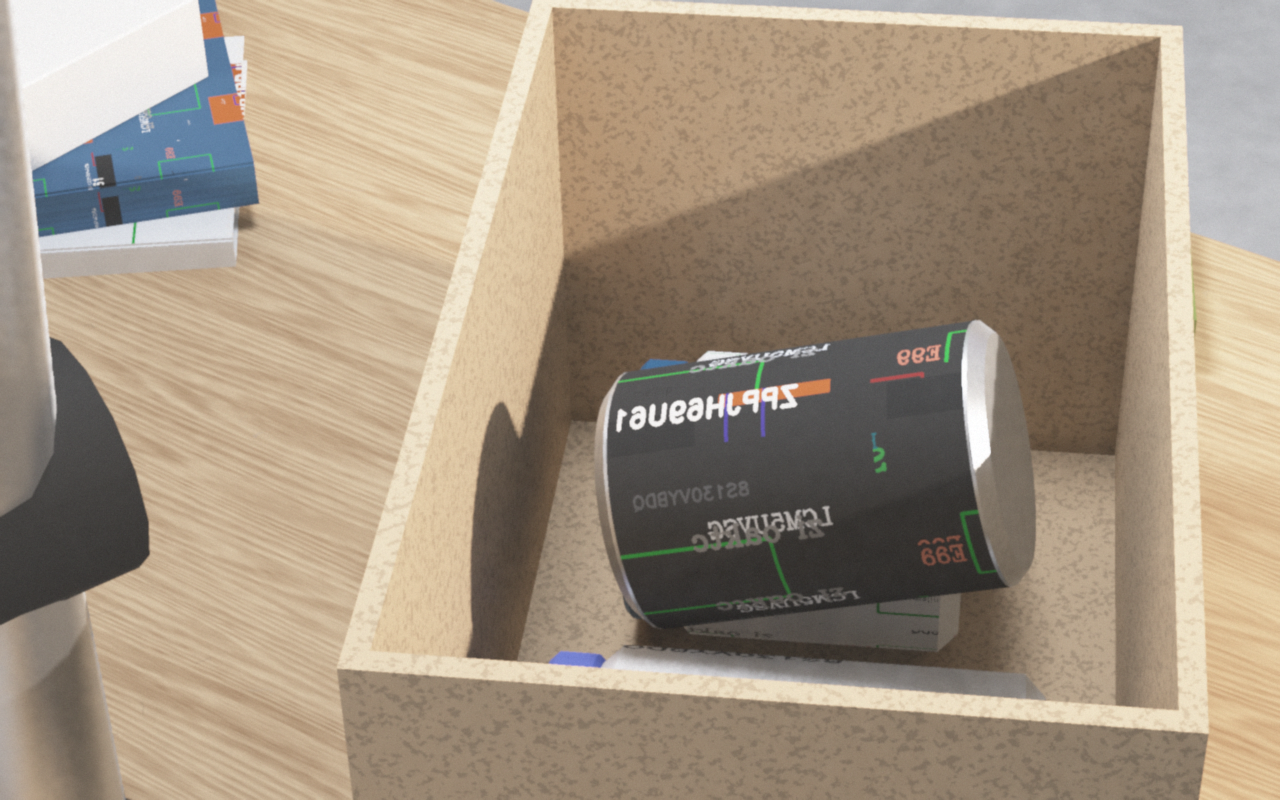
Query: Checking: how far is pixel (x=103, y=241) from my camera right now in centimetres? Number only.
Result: 106.8
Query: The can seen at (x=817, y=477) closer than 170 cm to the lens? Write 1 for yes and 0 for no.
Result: 1
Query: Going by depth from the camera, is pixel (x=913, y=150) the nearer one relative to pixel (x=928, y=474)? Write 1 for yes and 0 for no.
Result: 0
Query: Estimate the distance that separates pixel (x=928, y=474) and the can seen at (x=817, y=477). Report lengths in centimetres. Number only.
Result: 3.0
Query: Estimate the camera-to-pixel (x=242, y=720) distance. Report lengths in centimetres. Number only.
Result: 89.1
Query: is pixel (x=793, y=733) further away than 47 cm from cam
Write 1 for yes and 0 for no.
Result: 1
